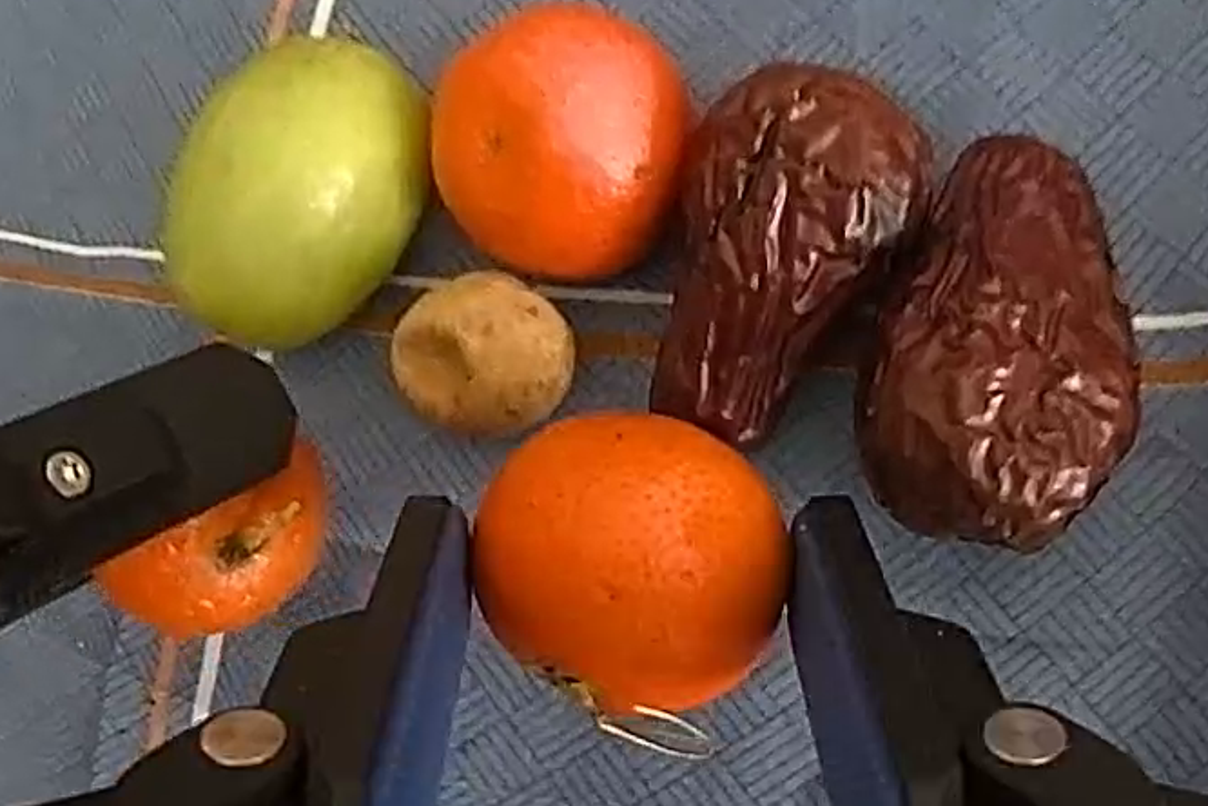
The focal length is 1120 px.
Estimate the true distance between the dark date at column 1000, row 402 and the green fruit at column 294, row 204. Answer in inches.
approx. 3.9 in
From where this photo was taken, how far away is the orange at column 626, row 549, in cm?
approx. 10.6 cm
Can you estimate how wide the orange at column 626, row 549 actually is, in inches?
approx. 1.3 in
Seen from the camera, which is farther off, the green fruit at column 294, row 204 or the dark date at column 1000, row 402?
the green fruit
